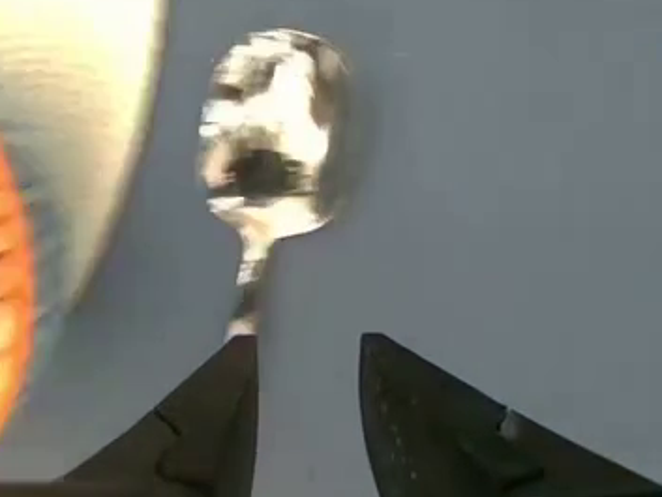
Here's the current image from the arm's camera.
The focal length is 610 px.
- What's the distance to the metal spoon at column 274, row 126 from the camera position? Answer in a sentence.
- Along the camera's viewing axis, the metal spoon at column 274, row 126 is 16.5 centimetres out.
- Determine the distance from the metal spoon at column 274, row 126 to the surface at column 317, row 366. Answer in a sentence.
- Taking depth into account, the metal spoon at column 274, row 126 and the surface at column 317, row 366 are 7.5 centimetres apart.
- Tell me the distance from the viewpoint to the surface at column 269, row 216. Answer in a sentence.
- The range from the camera to the surface at column 269, row 216 is 17.3 centimetres.
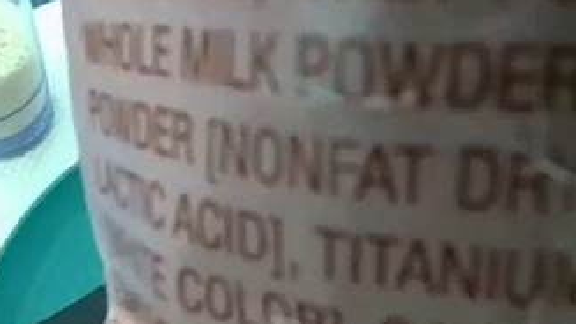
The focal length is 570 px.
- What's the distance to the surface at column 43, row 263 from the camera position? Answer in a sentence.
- Along the camera's viewing axis, the surface at column 43, row 263 is 29.7 centimetres out.
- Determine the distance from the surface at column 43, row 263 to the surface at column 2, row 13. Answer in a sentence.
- Taking depth into account, the surface at column 43, row 263 and the surface at column 2, row 13 are 12.6 centimetres apart.
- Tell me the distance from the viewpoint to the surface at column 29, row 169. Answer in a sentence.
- The range from the camera to the surface at column 29, row 169 is 34.6 centimetres.
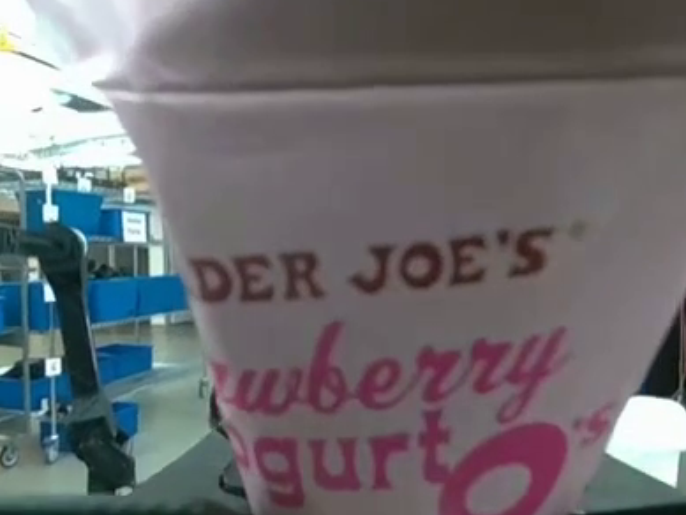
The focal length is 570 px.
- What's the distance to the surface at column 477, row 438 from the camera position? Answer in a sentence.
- Along the camera's viewing axis, the surface at column 477, row 438 is 5.4 centimetres out.
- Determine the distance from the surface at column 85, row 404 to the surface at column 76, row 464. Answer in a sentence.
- Taking depth into account, the surface at column 85, row 404 and the surface at column 76, row 464 are 306.4 centimetres apart.
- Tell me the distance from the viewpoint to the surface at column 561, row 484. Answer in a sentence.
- The range from the camera to the surface at column 561, row 484 is 5.7 centimetres.
